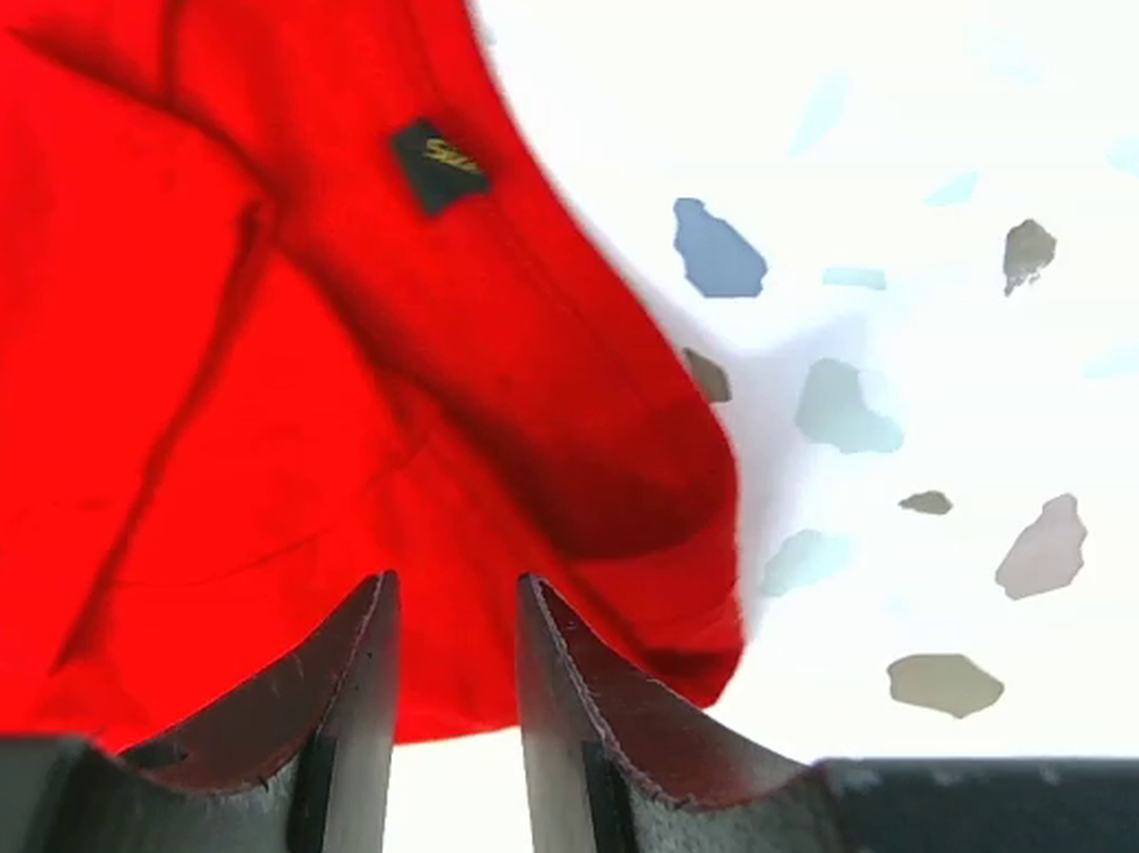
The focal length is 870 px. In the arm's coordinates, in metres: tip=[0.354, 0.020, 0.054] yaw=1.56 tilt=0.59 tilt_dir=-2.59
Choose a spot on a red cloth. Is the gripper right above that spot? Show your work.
Red cloth: at (124, 363)
Where the gripper would land: (518, 511)
Gap right in the picture ≈ -0.095 m
Gap up in the picture ≈ 0.025 m
Picture right, in the arm's axes = (cos(yaw), sin(yaw)) = (cos(1.56), sin(1.56)) = (0.011, 1.000)
Picture up, in the arm's axes = (-sin(yaw), cos(yaw)) = (-1.000, 0.011)
Move = gap right * picture right + gap up * picture up = -0.095 * (0.011, 1.000) + 0.025 * (-1.000, 0.011) = (-0.026, -0.095) m
Target = tip + move = (0.354, 0.020) + (-0.026, -0.095) = (0.328, -0.075) m
Length of the move = sqrt((-0.026)^2 + (-0.095)^2) = 0.098 m
Lined up (within 0.02 m)? 0.098 >= 0.02, so no
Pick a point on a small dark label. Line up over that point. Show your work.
Small dark label: at (440, 172)
Where the gripper would land: (518, 511)
Gap right in the picture ≈ -0.015 m
Gap up in the picture ≈ 0.068 m
Picture right, in the arm's axes = (cos(yaw), sin(yaw)) = (cos(1.56), sin(1.56)) = (0.011, 1.000)
Picture up, in the arm's axes = (-sin(yaw), cos(yaw)) = (-1.000, 0.011)
Move = gap right * picture right + gap up * picture up = -0.015 * (0.011, 1.000) + 0.068 * (-1.000, 0.011) = (-0.068, -0.014) m
Target = tip + move = (0.354, 0.020) + (-0.068, -0.014) = (0.286, 0.006) m
Length of the move = sqrt((-0.068)^2 + (-0.014)^2) = 0.069 m
Lined up to begin with (within 0.02 m)? 0.069 >= 0.02, so no
